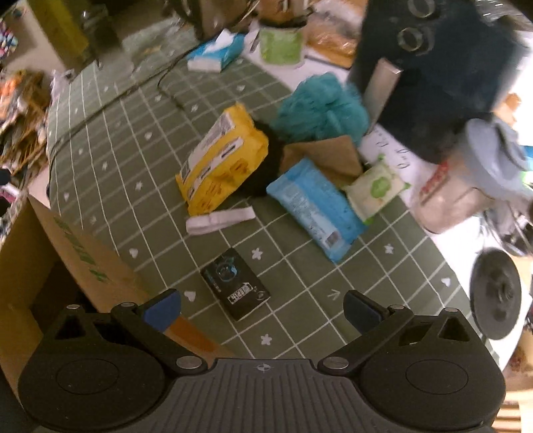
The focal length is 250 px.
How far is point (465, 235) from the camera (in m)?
0.29
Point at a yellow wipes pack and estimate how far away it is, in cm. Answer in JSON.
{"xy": [232, 151], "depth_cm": 25.1}
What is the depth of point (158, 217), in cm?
32.3
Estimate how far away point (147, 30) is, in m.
0.57
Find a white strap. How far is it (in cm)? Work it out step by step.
Position in the image: (202, 224)
Edge pixels: (186, 228), (254, 212)
Size in pixels = sqrt((254 - 186)^2 + (228 - 212)^2) = 70 px
Physical size ≈ 8.7 cm
Depth = focal length * physical size / size in pixels = 250 * 8.7 / 70 = 31.1 cm
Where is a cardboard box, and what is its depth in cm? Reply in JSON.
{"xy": [52, 266], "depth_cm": 22.5}
